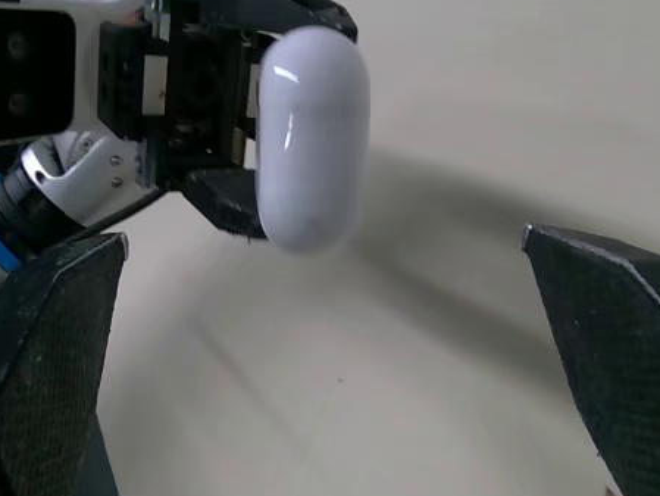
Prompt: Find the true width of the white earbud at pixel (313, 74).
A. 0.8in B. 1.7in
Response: A.

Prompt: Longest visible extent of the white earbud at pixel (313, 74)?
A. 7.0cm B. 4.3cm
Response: B.

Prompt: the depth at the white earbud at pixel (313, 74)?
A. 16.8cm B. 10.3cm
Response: B.

